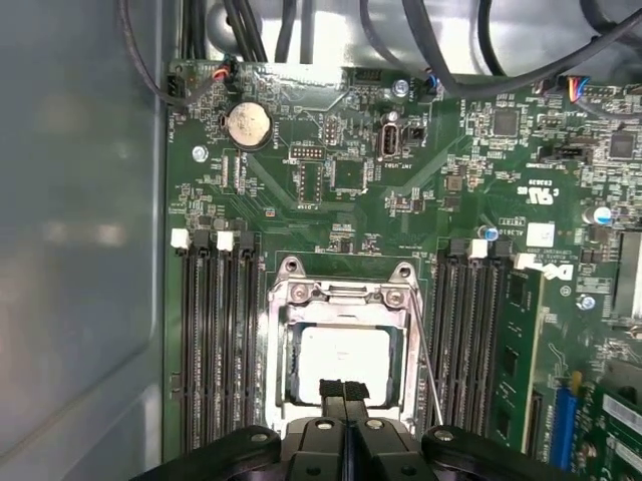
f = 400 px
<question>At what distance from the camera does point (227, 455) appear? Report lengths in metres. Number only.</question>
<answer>0.097</answer>
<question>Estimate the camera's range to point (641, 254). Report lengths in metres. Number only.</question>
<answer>0.190</answer>
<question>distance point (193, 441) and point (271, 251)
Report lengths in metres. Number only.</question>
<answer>0.109</answer>
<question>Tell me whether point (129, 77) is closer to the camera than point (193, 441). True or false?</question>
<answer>true</answer>
